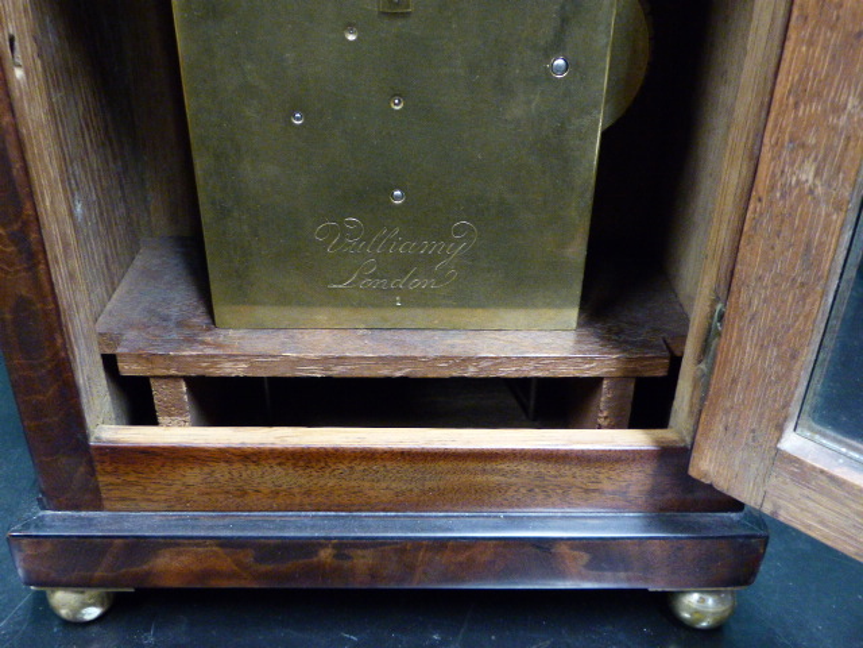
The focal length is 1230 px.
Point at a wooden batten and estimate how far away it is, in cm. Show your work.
Position in the image: (395, 470)
Edges: (99, 470), (730, 502)
Size in the image = √((730 - 99)² + (502 - 470)²) = 632 px
Actual size ≈ 20.4 cm
Depth = focal length · actual size / size in the image = 1230 · 20.4 / 632 = 39.7 cm
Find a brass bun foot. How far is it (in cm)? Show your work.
Position in the image: (80, 604)
Edges: (49, 604), (112, 602)
Size in the image = √((112 - 49)² + (604 - 602)²) = 63 px
Actual size ≈ 2.1 cm
Depth = focal length · actual size / size in the image = 1230 · 2.1 / 63 = 41.0 cm
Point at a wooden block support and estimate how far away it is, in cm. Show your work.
Position in the image: (602, 404)
Edges: (568, 415), (634, 393)
Size in the image = √((634 - 568)² + (415 - 393)²) = 70 px
Actual size ≈ 2.4 cm
Depth = focal length · actual size / size in the image = 1230 · 2.4 / 70 = 42.2 cm
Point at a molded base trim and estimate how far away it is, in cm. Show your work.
Position in the image: (387, 548)
Edges: (15, 554), (765, 543)
Size in the image = √((765 - 15)² + (554 - 543)²) = 750 px
Actual size ≈ 24.5 cm
Depth = focal length · actual size / size in the image = 1230 · 24.5 / 750 = 40.2 cm
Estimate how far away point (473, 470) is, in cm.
39.8
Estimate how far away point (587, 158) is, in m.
0.394
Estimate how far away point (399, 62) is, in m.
0.380
